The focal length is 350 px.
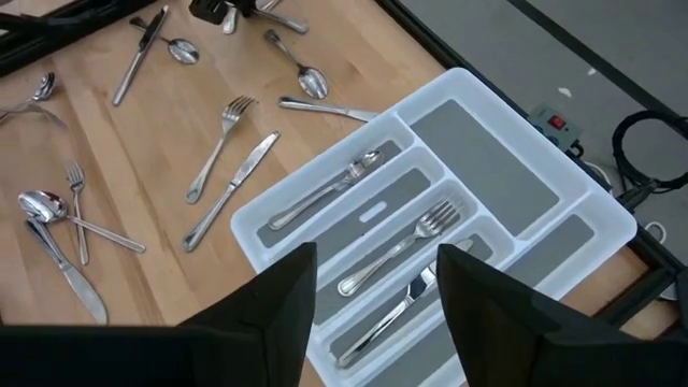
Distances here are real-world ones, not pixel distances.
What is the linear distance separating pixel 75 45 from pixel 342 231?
2.025 feet

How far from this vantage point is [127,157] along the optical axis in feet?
1.763

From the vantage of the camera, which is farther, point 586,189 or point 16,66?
point 16,66

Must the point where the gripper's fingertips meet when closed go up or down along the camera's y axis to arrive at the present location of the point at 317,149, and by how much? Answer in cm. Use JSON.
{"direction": "up", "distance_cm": 8.5}

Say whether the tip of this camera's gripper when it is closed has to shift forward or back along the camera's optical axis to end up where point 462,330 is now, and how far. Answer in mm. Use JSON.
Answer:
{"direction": "back", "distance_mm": 22}

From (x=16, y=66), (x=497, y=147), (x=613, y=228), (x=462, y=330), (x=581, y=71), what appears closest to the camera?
(x=462, y=330)

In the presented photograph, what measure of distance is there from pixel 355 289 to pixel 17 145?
1.957ft

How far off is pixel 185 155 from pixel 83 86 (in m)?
0.256

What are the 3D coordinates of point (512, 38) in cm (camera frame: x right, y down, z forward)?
(78.8, -74.7, 164.4)

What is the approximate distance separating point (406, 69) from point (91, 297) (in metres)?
0.557

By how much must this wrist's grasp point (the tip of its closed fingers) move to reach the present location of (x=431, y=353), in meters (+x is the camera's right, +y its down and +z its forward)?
(0.087, 0.163, 0.289)

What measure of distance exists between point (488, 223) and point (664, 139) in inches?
56.27

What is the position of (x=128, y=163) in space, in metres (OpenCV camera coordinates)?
(-0.336, -0.048, 0.533)

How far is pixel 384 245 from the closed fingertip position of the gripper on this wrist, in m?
0.349

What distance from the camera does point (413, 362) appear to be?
39.5 centimetres

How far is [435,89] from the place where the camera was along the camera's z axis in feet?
1.628

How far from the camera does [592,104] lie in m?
1.474

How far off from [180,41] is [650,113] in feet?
4.689

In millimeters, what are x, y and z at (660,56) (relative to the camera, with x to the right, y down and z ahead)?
(1405, -621, 1545)

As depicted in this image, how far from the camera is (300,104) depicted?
54.4 cm

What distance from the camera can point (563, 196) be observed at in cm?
44.9

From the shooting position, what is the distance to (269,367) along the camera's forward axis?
0.061 meters

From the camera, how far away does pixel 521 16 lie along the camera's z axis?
1.692 metres

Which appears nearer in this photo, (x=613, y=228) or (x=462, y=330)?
(x=462, y=330)

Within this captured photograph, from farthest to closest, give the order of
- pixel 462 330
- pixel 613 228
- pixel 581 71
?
1. pixel 581 71
2. pixel 613 228
3. pixel 462 330

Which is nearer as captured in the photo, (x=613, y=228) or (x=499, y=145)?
(x=613, y=228)

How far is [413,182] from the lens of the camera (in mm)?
480
